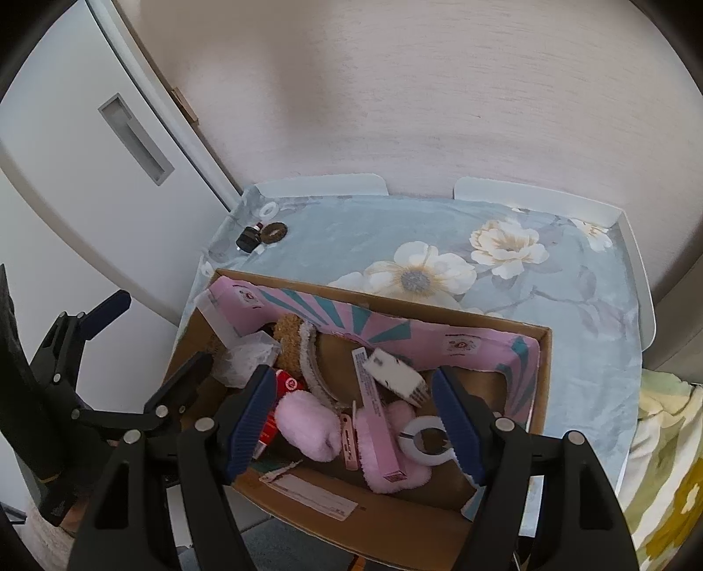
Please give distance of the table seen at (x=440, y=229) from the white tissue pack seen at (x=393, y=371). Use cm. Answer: 21.5
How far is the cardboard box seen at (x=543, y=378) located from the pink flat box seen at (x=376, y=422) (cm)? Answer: 13.2
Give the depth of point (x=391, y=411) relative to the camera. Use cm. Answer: 21.1
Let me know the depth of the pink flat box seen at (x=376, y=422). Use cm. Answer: 19.9
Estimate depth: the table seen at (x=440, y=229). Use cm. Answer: 34.0
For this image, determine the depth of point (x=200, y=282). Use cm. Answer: 41.2
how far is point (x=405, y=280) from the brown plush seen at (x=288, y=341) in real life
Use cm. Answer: 15.6
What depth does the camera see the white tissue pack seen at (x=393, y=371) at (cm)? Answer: 21.5
